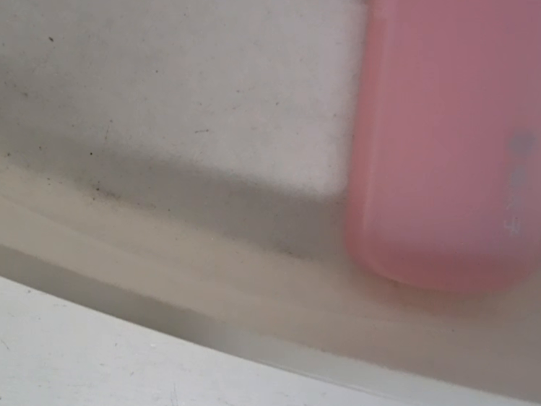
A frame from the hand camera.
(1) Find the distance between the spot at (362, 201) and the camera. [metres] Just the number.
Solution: 0.230
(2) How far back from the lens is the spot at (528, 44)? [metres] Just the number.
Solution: 0.246
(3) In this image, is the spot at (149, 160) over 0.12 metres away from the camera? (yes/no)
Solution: Yes
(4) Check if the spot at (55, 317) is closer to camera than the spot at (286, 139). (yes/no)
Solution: Yes
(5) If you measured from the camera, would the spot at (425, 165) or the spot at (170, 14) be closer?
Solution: spot at (170, 14)
